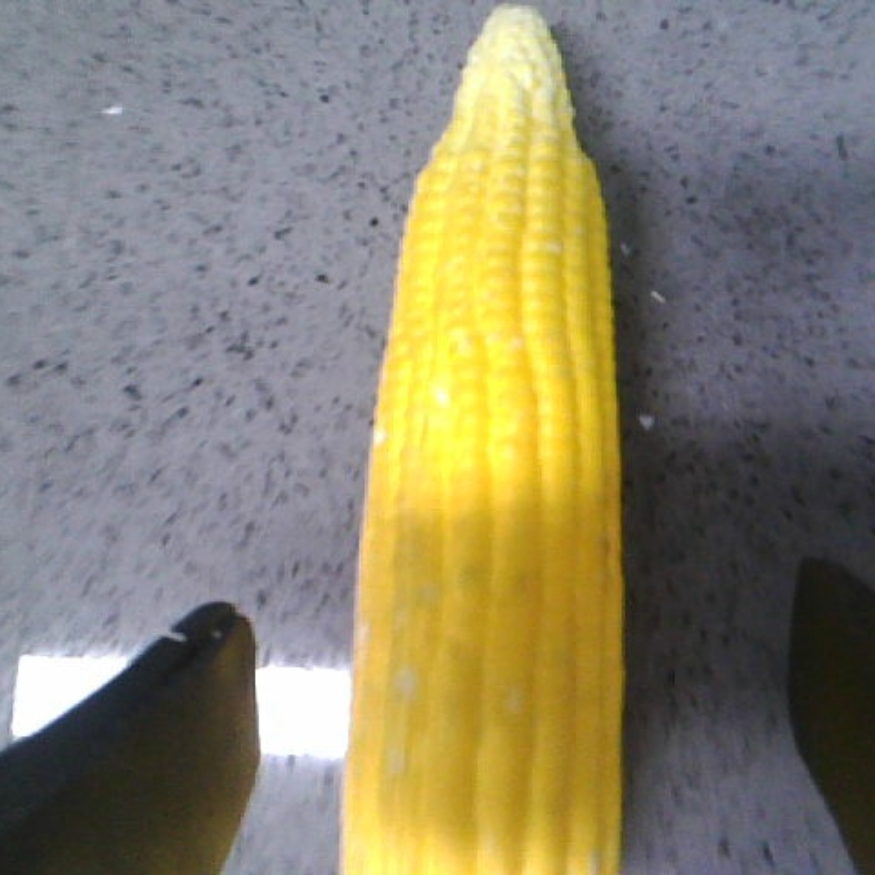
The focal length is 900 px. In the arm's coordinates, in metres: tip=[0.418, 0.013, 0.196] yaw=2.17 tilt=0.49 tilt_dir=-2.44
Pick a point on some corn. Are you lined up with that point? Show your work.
Corn: at (487, 697)
Going straight down, the gripper lands at: (545, 632)
Gap right in the picture ≈ -0.009 m
Gap up in the picture ≈ -0.010 m
Picture right, in the arm's axes = (cos(yaw), sin(yaw)) = (cos(2.17), sin(2.17)) = (-0.564, 0.826)
Picture up, in the arm's axes = (-sin(yaw), cos(yaw)) = (-0.826, -0.564)
Move = gap right × picture right + gap up × picture up = -0.009 × (-0.564, 0.826) + (-0.010) × (-0.826, -0.564) = (0.013, -0.002) m
Goal = tip + move = (0.418, 0.013) + (0.013, -0.002) = (0.431, 0.011) m
Length of the move = √(0.013² + (-0.002)²) = 0.013 m
Lined up (within 0.02 m)? 0.013 < 0.02, so yes
